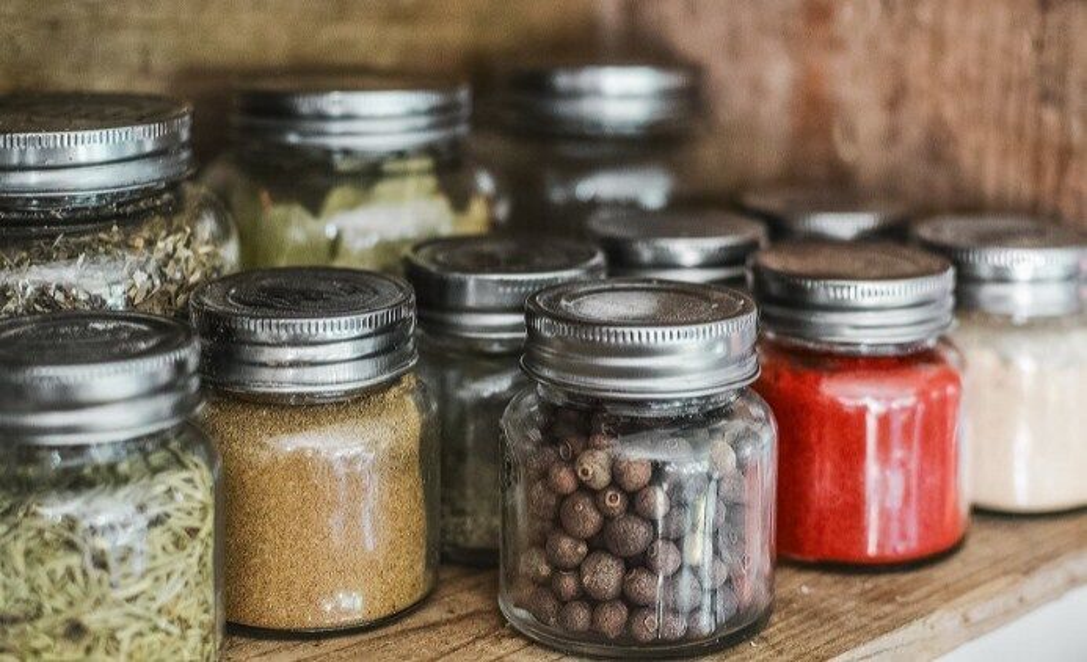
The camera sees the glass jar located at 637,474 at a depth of 496mm.
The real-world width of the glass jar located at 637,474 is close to 59mm.
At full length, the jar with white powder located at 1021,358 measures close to 76mm.
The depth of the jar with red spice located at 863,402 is 546mm.
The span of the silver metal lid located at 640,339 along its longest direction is 49mm.
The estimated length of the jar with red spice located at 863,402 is 76mm.
